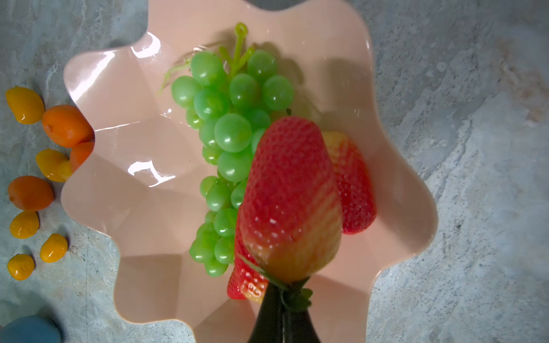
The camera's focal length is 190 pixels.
<question>Identify the one closer to the camera: the grapes @ (x=232, y=133) or the point at (x=487, y=263).</question>
<answer>The grapes @ (x=232, y=133).</answer>
<question>Identify the one closer to the camera: the point at (x=290, y=198) or the fruit bowl @ (x=149, y=175).</question>
<answer>The point at (x=290, y=198).</answer>
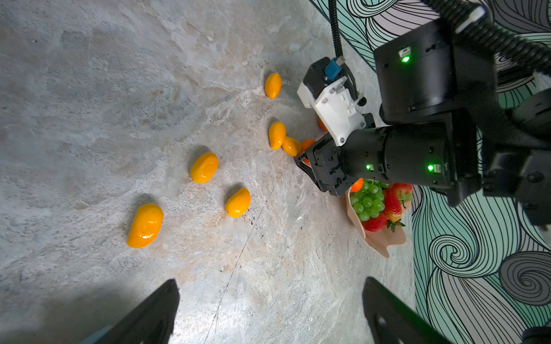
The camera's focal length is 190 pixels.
<question>Identify the one closer to the camera: the peach-pink fruit bowl @ (x=384, y=242) or the point at (x=230, y=91).</question>
<answer>The point at (x=230, y=91).</answer>
<question>Identify the one closer to the camera: the point at (x=133, y=285) or the point at (x=188, y=59).</question>
<answer>The point at (x=133, y=285).</answer>
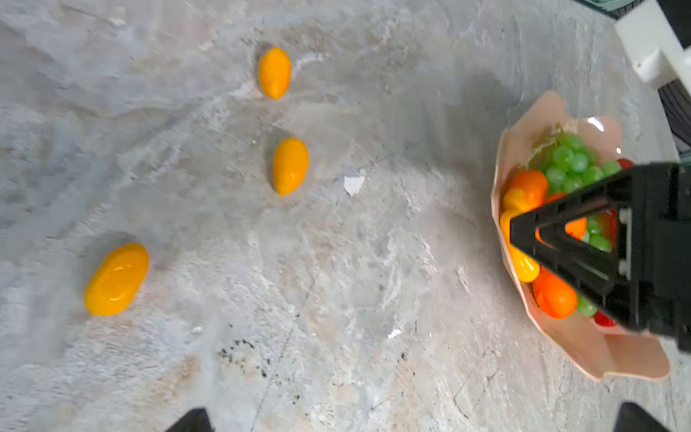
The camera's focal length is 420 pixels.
<question>Identify the one closer to the camera: the point at (x=441, y=68) or the table @ (x=164, y=138).</question>
<answer>The table @ (x=164, y=138).</answer>
<question>Identify the one closer to the camera: the peach-pink fruit bowl @ (x=628, y=365) or the point at (x=535, y=13).</question>
<answer>The peach-pink fruit bowl @ (x=628, y=365).</answer>
